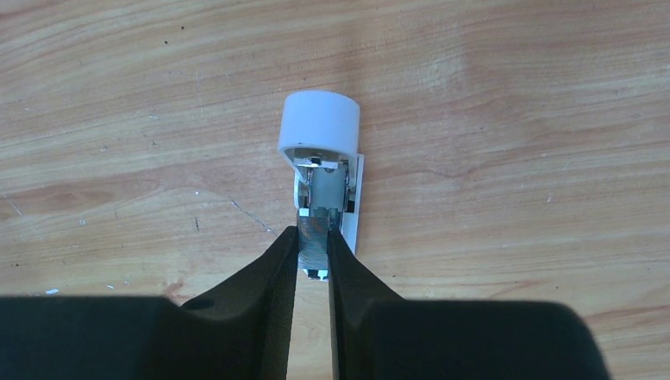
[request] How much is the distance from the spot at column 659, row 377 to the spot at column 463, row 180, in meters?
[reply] 0.149 meters or so.
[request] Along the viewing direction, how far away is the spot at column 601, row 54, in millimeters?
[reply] Somewhere near 147 millimeters.
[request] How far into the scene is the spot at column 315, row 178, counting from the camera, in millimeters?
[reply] The spot at column 315, row 178 sits about 148 millimeters away.
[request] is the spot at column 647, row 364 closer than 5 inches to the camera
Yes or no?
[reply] No.
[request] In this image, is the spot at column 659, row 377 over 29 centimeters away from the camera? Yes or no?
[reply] No.
